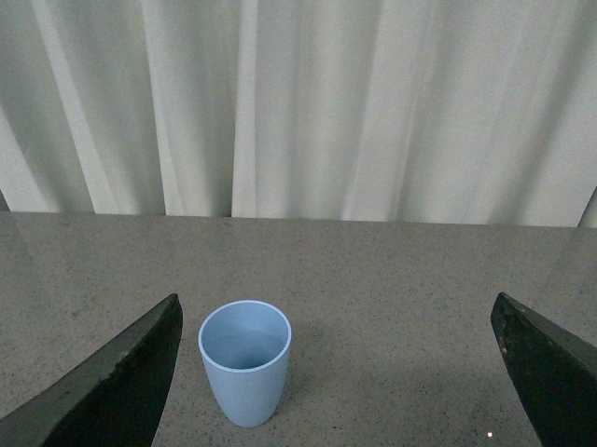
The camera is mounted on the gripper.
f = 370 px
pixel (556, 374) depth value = 0.078 metres
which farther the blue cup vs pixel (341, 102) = pixel (341, 102)
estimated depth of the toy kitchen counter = no toy kitchen counter in this image
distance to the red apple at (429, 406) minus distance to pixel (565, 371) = no red apple in this image
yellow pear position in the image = yellow pear not found
